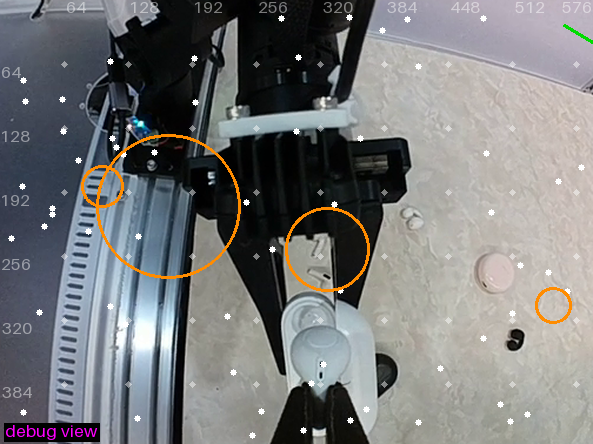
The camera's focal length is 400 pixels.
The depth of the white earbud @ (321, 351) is 4 inches.
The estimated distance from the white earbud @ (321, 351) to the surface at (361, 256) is 3 inches.
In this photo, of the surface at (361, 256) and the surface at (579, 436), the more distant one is the surface at (579, 436).
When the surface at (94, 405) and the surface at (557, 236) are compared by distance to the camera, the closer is the surface at (94, 405).
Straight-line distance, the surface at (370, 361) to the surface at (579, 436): 19 inches.
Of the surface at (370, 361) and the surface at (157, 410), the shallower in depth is the surface at (370, 361).
